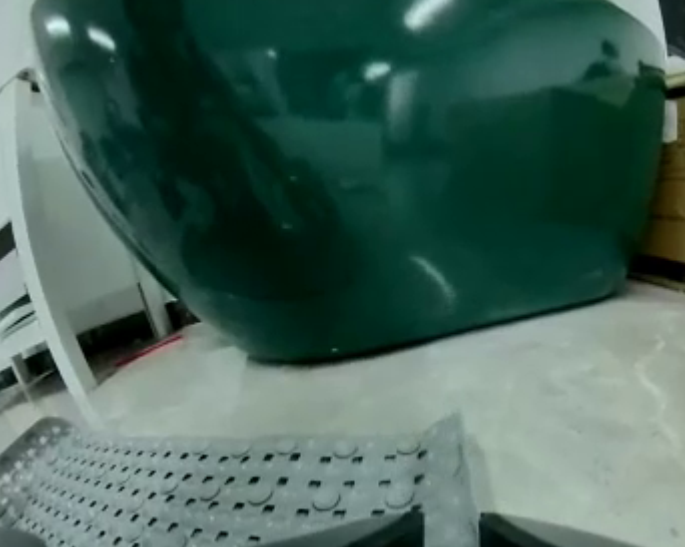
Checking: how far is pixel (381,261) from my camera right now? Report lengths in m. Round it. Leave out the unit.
0.39

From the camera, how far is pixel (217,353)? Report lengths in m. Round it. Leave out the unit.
0.64

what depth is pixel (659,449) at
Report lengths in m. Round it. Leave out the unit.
0.12

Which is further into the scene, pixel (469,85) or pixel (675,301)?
pixel (675,301)

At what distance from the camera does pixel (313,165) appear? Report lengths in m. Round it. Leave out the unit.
0.34

